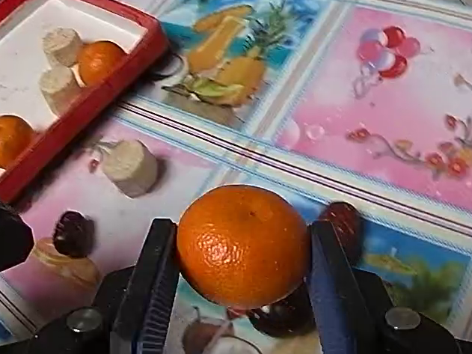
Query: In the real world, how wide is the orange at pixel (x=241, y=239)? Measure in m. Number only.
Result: 0.033
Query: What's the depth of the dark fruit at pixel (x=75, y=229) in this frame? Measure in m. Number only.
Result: 0.237
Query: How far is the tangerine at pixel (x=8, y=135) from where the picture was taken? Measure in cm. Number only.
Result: 27.0
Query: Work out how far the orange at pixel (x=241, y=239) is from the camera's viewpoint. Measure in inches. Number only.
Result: 4.2
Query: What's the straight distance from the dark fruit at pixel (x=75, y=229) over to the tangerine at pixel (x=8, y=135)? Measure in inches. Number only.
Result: 3.3
